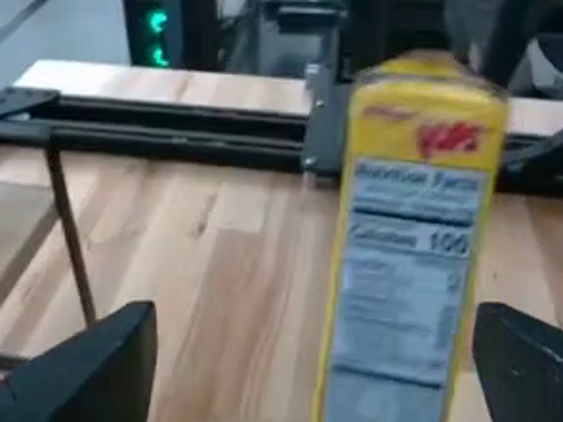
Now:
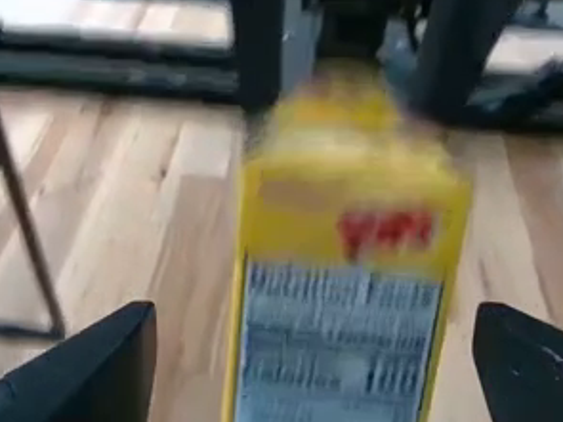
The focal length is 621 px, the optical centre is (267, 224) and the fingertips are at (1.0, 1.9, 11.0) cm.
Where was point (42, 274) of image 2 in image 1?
[90, 317]
